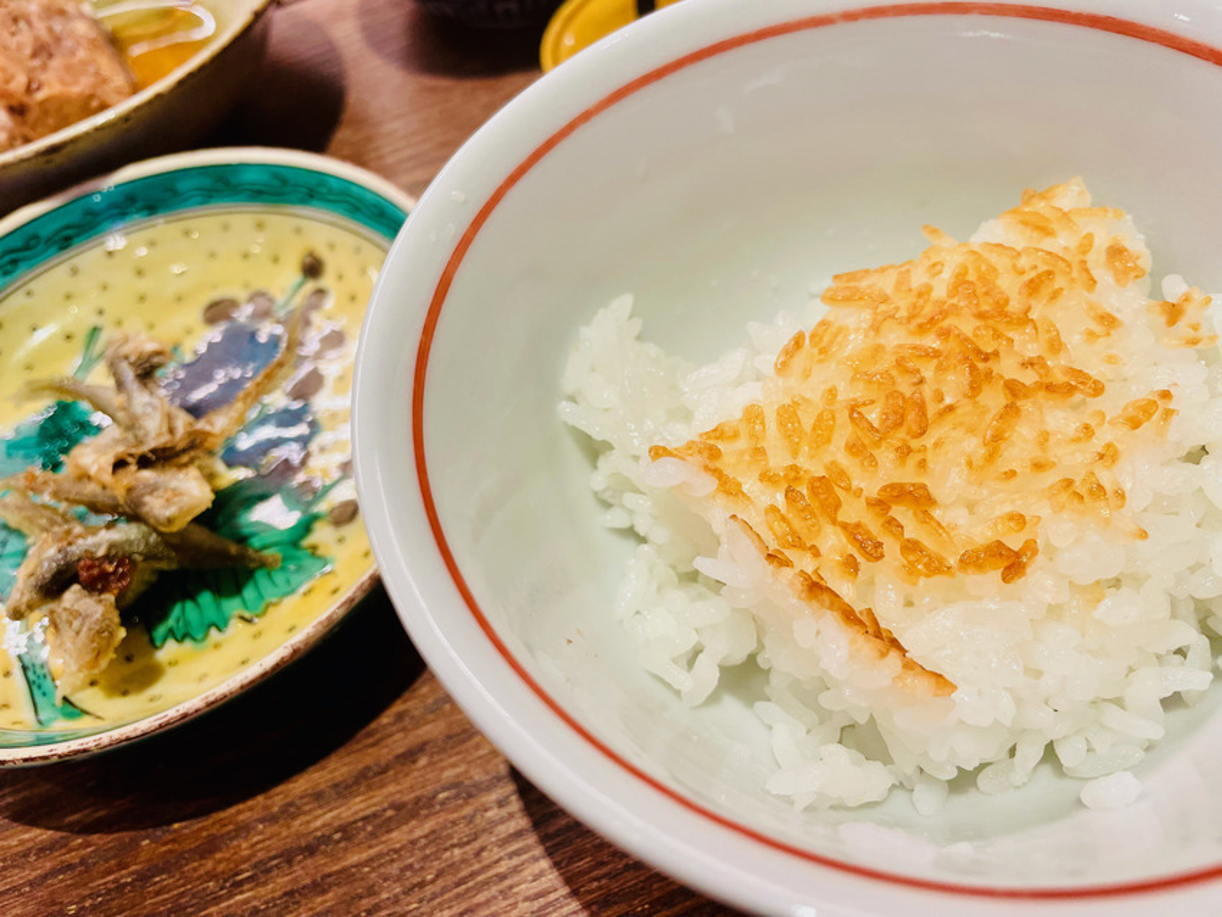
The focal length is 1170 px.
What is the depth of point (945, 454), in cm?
11.9
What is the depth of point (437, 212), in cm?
11.9
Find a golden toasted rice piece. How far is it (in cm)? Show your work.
Position in the image: (943, 414)
Opposite edges: (758, 548), (1146, 268)
Apparent size = √((1146 - 758)² + (548 - 268)²) = 478 px
True size ≈ 4.9 cm
Depth = focal length × true size / apparent size = 1170 × 4.9 / 478 = 12.0 cm
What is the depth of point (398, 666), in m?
0.144
